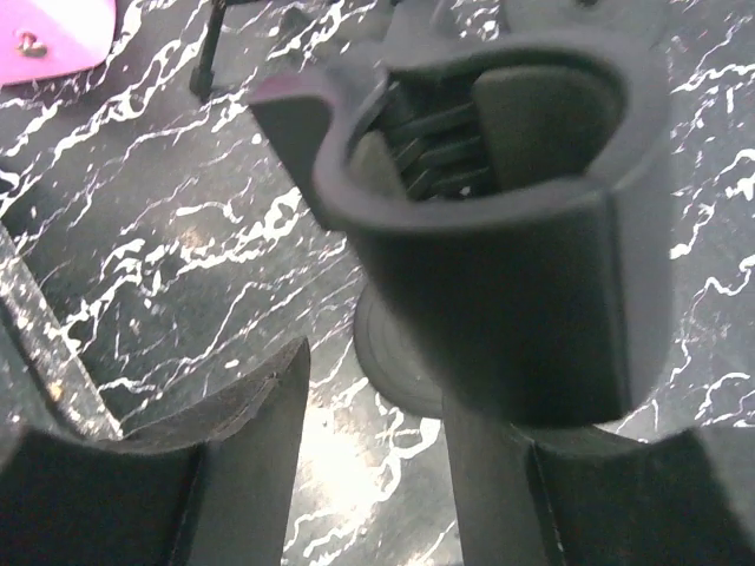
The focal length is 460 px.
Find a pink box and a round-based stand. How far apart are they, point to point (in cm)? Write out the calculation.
Pink box: pixel (74, 30), depth ≈ 34.0 cm
Round-based stand: pixel (386, 356), depth ≈ 29.8 cm
Difference across the image ≈ 33.0 cm
Depth difference = 34.0 − 29.8 = 4.2 cm
Distance = √(difference across the image² + depth difference²) = √(33.0² + 4.2²) = 33.3 cm
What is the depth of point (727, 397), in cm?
27.5
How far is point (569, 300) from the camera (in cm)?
5.3
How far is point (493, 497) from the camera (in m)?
0.079
